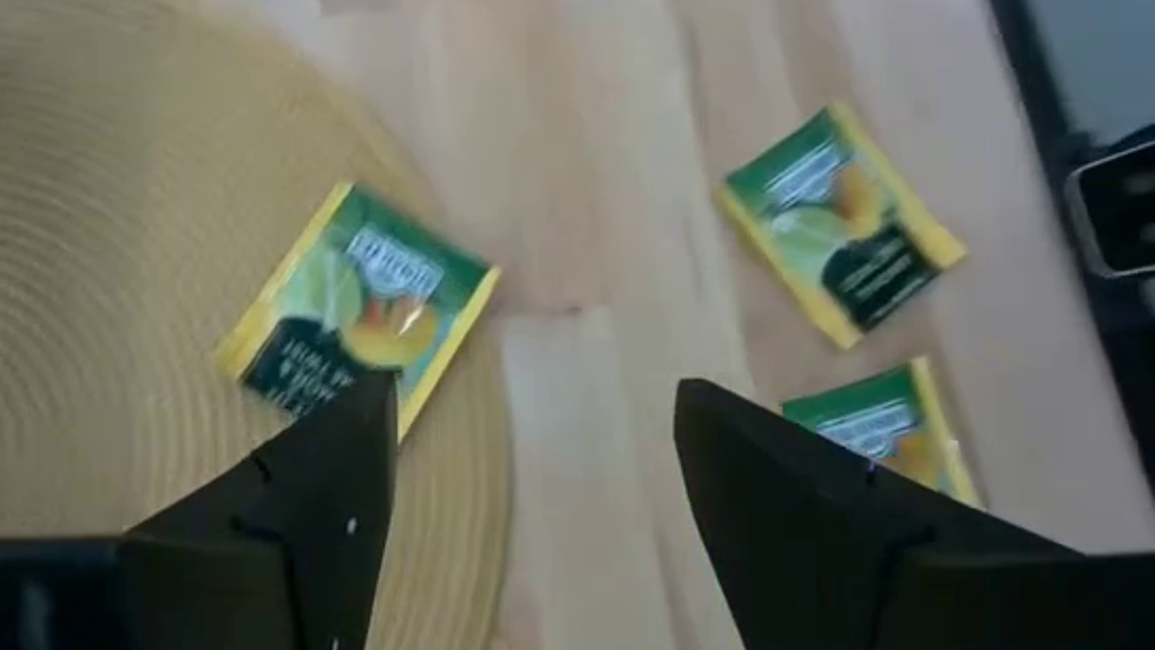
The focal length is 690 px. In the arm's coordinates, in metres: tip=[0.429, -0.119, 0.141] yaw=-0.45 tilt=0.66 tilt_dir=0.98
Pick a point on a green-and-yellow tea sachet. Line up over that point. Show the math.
Green-and-yellow tea sachet: pixel (855, 246)
Where the gripper would land: (477, 455)
Error right in the image ≈ 0.140 m
Error up in the image ≈ 0.074 m
Image right, in the arm's axes = (cos(yaw), sin(yaw)) = (cos(-0.45), sin(-0.45)) = (0.900, -0.435)
Image up, in the arm's axes = (-sin(yaw), cos(yaw)) = (0.435, 0.900)
Move = error right × image right + error up × image up = 0.140 × (0.900, -0.435) + 0.074 × (0.435, 0.900) = (0.158, 0.006) m
Goal = tip + move = (0.429, -0.119) + (0.158, 0.006) = (0.587, -0.113) m
Length of the move = √(0.158² + 0.006²) = 0.158 m
Lined up already (within 0.02 m)? 0.158 ≥ 0.02, so no
